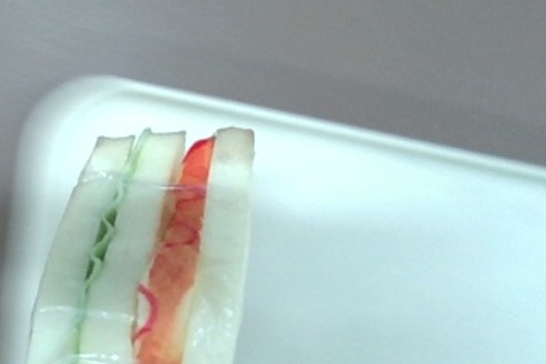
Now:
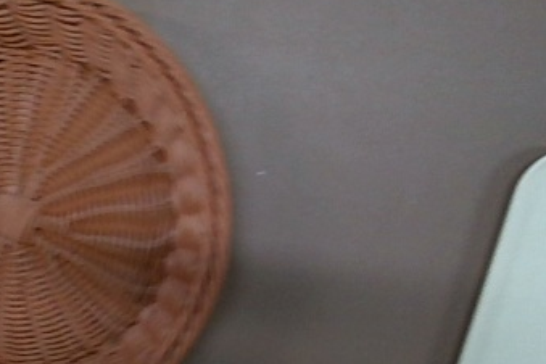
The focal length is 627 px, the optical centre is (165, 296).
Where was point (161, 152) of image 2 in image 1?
out of view
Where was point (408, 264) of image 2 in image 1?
out of view
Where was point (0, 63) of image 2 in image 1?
out of view
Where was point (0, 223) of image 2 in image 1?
out of view
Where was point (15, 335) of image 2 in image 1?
out of view
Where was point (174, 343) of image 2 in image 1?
out of view
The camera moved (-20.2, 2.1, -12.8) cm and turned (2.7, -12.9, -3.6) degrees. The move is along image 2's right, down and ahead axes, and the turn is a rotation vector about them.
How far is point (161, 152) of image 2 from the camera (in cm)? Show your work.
Same point in image 1: out of view, so can't triangulate
Depth ≈ 40.3 cm
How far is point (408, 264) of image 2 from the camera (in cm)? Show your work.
Same point in image 1: out of view, so can't triangulate
Depth ≈ 41.3 cm
